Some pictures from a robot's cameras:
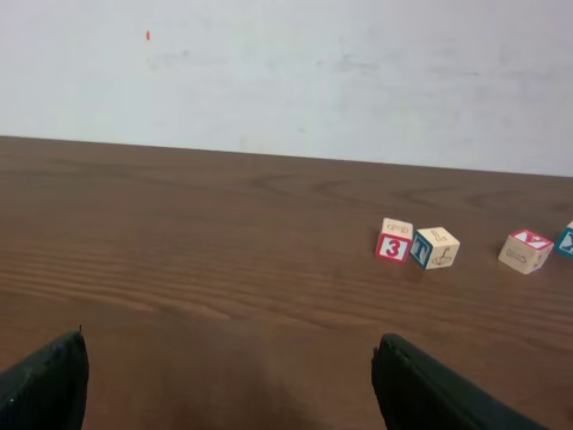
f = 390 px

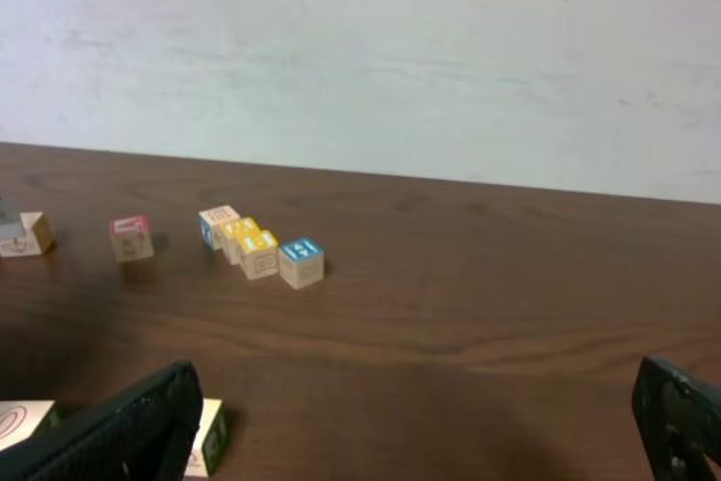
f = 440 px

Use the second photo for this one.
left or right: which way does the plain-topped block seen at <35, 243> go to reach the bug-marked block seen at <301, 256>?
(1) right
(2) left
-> (1) right
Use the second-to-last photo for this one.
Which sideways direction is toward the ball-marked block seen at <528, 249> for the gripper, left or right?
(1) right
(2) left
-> (1) right
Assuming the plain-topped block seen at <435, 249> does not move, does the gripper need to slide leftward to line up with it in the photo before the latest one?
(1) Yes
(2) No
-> (2) No
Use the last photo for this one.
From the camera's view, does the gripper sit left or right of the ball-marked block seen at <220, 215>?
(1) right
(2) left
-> (1) right
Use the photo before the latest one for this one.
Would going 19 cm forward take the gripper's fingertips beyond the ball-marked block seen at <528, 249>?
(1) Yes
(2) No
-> (2) No
